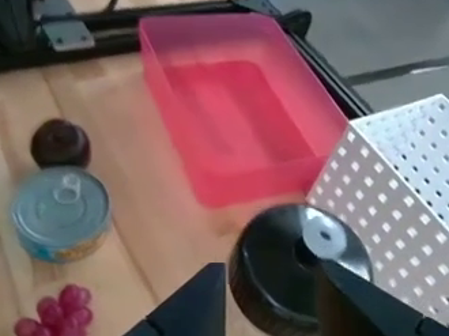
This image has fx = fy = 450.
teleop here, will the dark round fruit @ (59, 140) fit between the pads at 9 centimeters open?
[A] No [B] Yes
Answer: B
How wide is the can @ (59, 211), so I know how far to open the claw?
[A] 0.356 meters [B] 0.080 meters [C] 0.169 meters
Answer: B
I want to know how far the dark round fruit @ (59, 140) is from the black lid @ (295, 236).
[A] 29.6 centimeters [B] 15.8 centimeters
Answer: A
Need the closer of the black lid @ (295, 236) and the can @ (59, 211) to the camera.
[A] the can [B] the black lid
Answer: B
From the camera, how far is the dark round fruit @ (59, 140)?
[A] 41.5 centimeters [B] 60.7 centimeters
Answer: A
